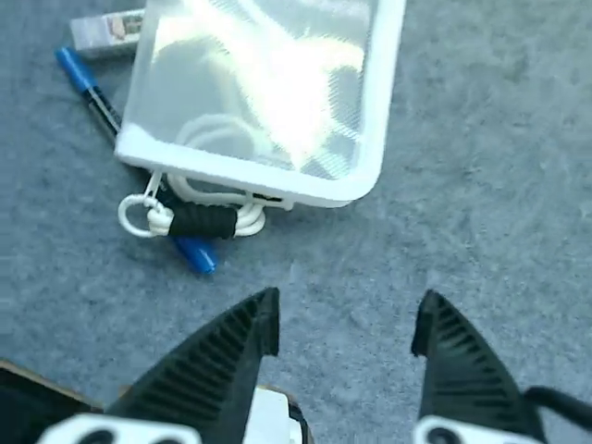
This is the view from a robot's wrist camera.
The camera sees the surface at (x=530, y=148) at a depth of 9.6 in.
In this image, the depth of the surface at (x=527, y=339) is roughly 9.9 in.
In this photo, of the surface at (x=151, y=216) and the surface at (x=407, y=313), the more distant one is the surface at (x=407, y=313).
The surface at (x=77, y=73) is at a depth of 8.4 in.
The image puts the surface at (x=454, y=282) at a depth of 9.6 in.
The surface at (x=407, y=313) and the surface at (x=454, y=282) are 1.3 in apart.
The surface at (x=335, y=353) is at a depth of 9.6 in.
